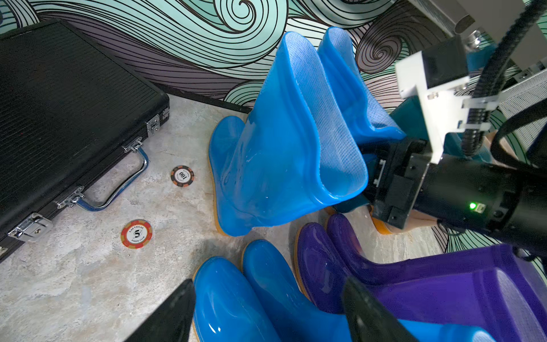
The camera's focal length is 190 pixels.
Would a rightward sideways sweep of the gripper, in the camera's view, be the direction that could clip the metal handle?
no
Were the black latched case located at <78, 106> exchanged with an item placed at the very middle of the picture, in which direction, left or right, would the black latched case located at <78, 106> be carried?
right
